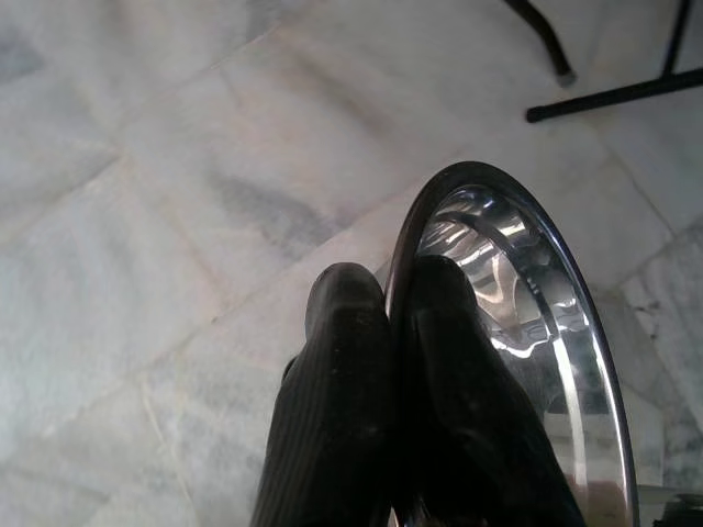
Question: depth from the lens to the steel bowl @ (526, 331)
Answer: About 17.9 cm

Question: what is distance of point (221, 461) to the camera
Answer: About 63.1 cm

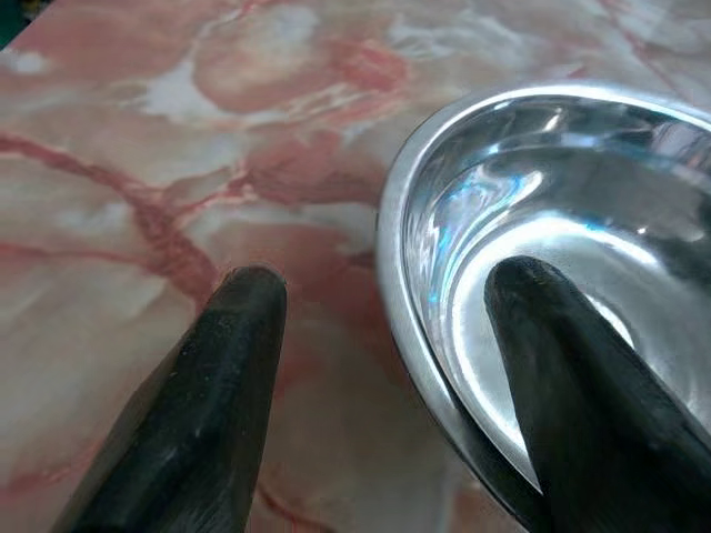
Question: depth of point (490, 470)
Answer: About 7.7 cm

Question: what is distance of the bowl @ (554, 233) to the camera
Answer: About 16.7 cm

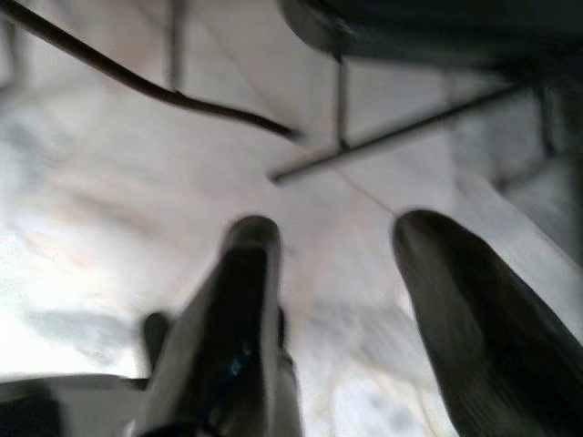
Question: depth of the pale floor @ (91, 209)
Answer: About 67.2 cm

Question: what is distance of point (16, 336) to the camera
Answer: About 64.3 cm

